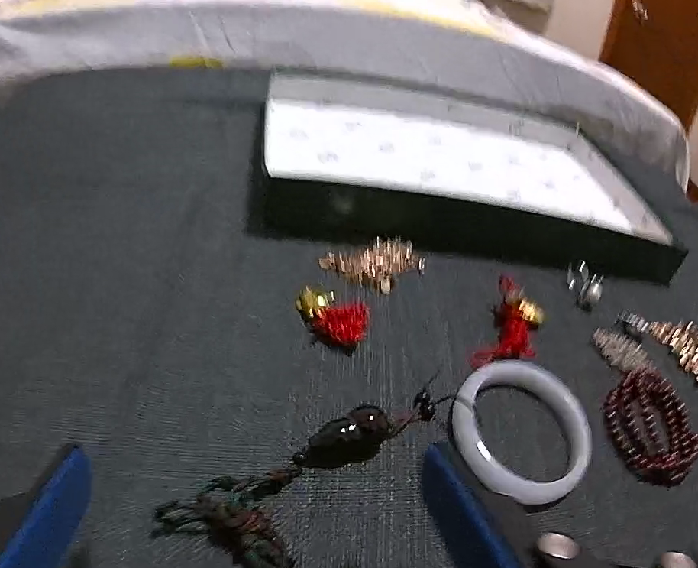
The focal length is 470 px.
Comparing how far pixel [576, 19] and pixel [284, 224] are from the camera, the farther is pixel [576, 19].
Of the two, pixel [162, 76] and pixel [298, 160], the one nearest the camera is pixel [298, 160].
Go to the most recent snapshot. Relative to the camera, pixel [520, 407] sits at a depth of 20.8 centimetres.
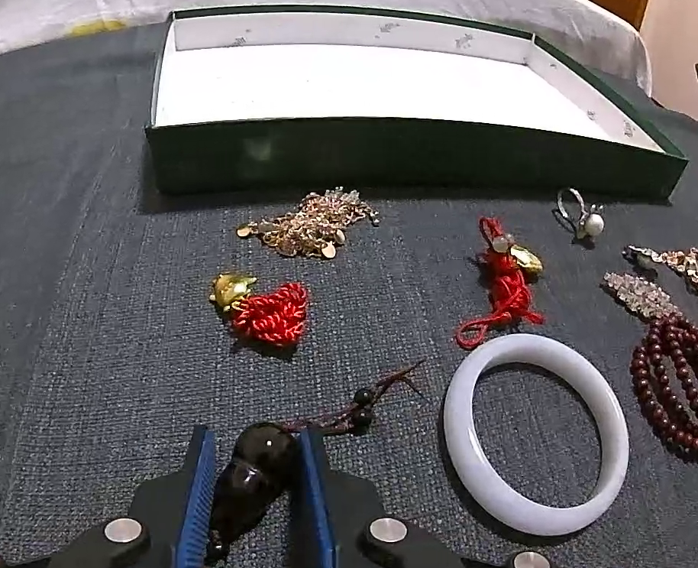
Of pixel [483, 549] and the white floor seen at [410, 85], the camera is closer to pixel [483, 549].
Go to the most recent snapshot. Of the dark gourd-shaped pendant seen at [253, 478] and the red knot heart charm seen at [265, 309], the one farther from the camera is the red knot heart charm.
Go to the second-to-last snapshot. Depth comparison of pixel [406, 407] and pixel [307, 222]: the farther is pixel [307, 222].
